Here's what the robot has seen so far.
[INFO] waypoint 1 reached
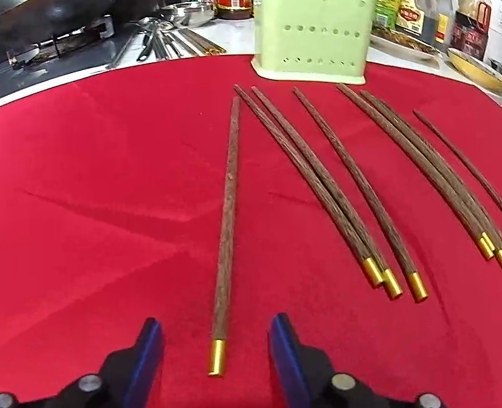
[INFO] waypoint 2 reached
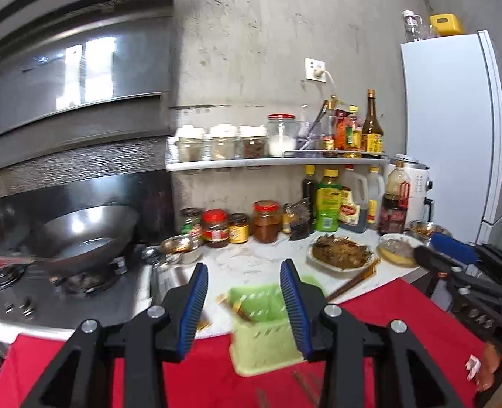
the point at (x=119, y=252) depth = 489 mm.
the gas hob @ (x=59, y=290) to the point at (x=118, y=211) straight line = 307 mm.
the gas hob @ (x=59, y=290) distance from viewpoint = 422 mm.
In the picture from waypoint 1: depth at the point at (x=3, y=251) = 154 mm.
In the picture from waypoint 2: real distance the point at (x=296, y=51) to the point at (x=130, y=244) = 922 mm.
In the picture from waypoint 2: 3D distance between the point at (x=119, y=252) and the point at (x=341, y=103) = 881 mm.
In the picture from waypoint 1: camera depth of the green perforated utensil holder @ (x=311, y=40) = 315 mm.
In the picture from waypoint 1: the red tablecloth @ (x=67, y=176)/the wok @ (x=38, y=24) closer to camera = The red tablecloth.
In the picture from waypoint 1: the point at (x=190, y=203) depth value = 188 mm.
